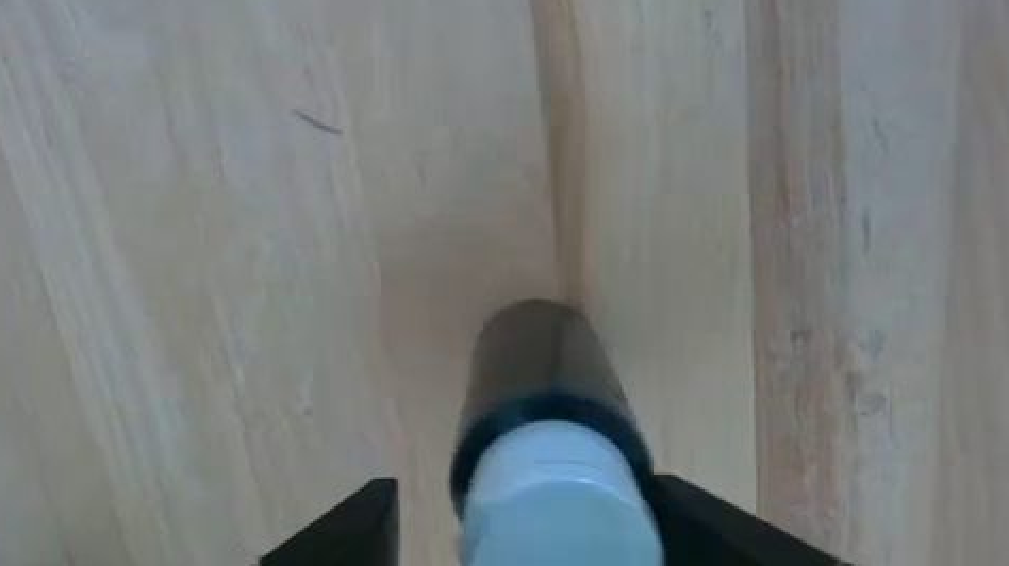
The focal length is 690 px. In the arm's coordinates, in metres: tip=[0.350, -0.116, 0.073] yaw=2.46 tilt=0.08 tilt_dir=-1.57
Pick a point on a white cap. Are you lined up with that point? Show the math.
White cap: at (560, 543)
Spot straight below the gripper: (518, 499)
Error right in the picture: about 0.005 m
Error up in the picture: about 0.005 m (measured in the arm's xy plane; from this camera angle, the point appears below the landing spot)
Picture right, in the arm's axes = (cos(yaw), sin(yaw)) = (cos(2.46), sin(2.46)) = (-0.777, 0.630)
Picture up, in the arm's axes = (-sin(yaw), cos(yaw)) = (-0.630, -0.777)
Move = error right * picture right + error up * picture up = 0.005 * (-0.777, 0.630) + 0.005 * (-0.630, -0.777) = (-0.007, -0.001) m
Goal = tip + move = (0.350, -0.116) + (-0.007, -0.001) = (0.343, -0.117) m
Distance to move = sqrt((-0.007)^2 + (-0.001)^2) = 0.007 m
Lined up (within 0.02 m)? 0.007 < 0.02, so yes
